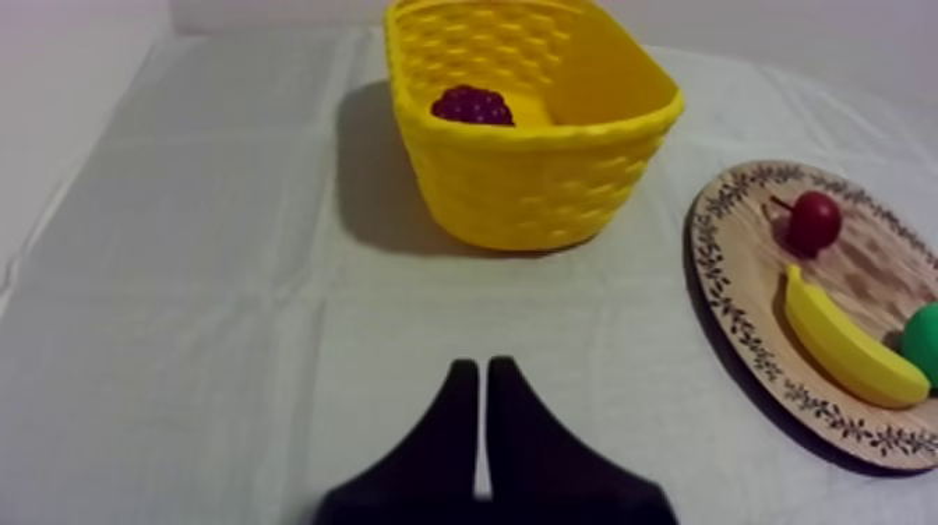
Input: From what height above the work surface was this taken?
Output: 28.0 centimetres
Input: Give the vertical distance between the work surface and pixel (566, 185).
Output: 6.9 centimetres
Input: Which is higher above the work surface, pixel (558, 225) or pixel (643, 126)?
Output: Pixel (643, 126)
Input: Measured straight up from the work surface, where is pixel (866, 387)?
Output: 1.9 centimetres
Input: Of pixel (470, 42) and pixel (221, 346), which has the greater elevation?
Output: Pixel (470, 42)
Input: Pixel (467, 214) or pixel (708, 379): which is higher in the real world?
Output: Pixel (467, 214)
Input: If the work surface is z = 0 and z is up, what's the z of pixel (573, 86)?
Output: 3.5 centimetres
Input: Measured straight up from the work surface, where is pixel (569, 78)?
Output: 3.9 centimetres
